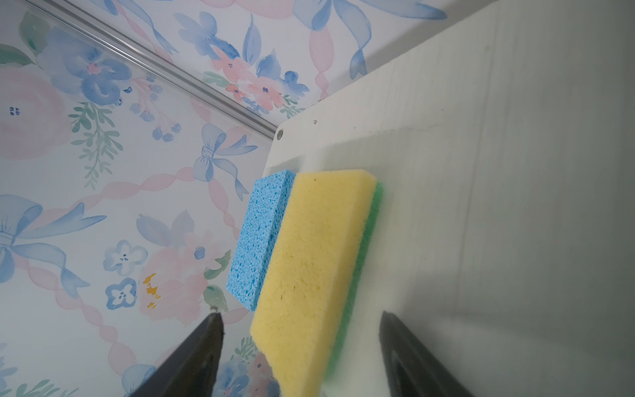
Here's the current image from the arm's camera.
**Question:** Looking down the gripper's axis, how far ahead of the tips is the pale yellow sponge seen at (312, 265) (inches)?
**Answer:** 1.5 inches

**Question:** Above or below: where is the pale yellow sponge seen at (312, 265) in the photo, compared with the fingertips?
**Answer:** above

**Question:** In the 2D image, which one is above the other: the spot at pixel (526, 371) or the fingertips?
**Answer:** the fingertips

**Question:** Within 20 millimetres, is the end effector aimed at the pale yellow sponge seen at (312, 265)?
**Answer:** yes

